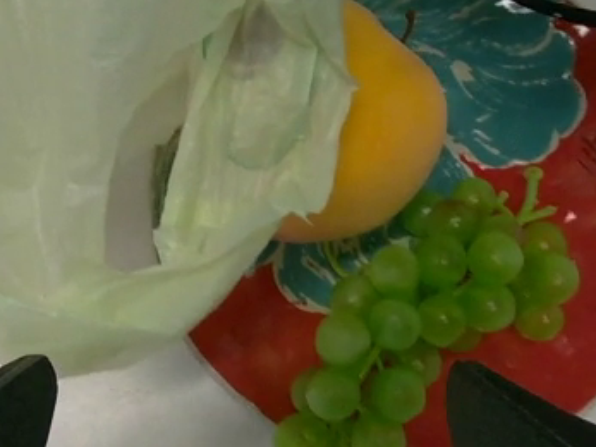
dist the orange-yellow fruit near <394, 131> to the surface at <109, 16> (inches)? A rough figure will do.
4 inches.
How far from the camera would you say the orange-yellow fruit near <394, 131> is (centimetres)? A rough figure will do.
22 centimetres.
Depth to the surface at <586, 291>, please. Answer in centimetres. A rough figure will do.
27 centimetres.
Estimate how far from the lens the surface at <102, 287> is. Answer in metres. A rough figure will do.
0.17 metres.
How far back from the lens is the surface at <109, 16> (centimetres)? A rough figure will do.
15 centimetres.
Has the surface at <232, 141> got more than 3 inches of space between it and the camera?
Yes.
